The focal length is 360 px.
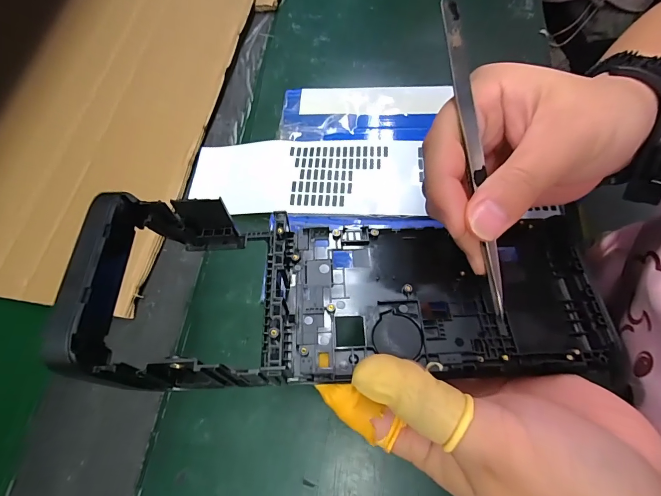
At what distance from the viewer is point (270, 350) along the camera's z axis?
14.2 centimetres

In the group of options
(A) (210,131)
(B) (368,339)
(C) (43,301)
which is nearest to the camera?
(B) (368,339)

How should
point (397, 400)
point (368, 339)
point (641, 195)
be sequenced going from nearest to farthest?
point (397, 400)
point (368, 339)
point (641, 195)

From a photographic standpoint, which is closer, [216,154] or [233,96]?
[216,154]

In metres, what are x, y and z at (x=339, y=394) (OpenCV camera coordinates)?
(0.004, 0.062, 0.155)

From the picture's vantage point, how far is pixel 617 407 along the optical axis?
0.137 m

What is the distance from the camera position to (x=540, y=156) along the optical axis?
0.459ft

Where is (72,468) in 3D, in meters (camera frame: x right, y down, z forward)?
(-0.151, 0.129, 0.214)

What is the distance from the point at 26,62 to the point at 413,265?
0.849 m

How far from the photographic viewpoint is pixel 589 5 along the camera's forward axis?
476 mm

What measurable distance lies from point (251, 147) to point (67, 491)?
251 mm

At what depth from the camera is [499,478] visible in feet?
0.378

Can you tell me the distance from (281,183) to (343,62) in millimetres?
150

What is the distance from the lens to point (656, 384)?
0.183 m

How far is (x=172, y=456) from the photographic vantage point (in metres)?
0.210

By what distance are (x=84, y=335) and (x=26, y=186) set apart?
28.9 cm

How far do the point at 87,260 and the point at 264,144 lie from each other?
18.3 centimetres

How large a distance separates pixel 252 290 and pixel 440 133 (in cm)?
15.8

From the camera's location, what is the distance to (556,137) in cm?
14.0

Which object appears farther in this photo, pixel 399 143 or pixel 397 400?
pixel 399 143

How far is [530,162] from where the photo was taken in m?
0.140

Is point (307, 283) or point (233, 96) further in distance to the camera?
point (233, 96)

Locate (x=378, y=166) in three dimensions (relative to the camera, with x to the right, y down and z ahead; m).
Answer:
(0.036, -0.061, 0.272)
